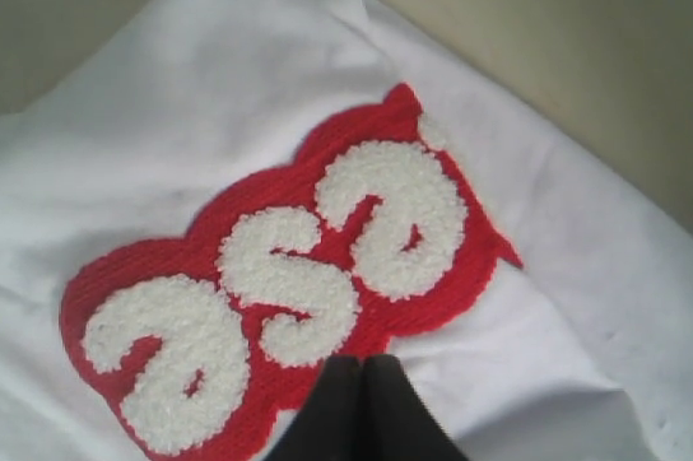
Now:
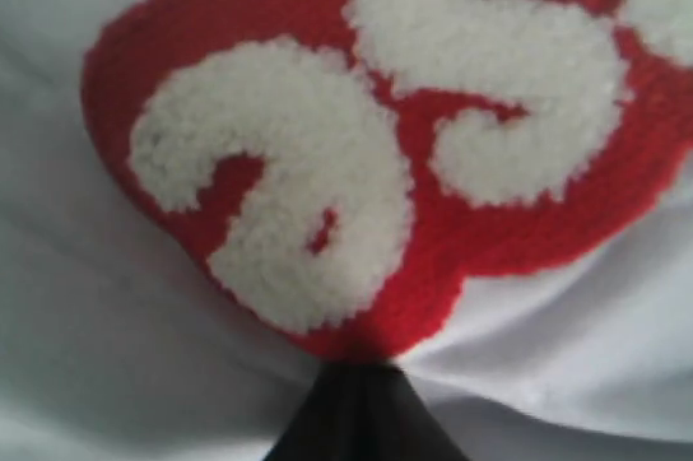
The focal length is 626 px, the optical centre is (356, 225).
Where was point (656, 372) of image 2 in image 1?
hidden
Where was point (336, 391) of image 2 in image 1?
on the gripper
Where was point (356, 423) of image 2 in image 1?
on the gripper
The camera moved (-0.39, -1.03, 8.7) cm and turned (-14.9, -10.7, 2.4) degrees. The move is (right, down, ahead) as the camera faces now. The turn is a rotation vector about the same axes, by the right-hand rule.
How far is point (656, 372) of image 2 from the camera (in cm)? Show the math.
Match in image 1: hidden, so can't triangulate
Estimated depth ~ 11.3 cm
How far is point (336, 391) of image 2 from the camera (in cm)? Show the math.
Match in image 1: it moves with the camera, so can't triangulate
Estimated depth ~ 9.9 cm
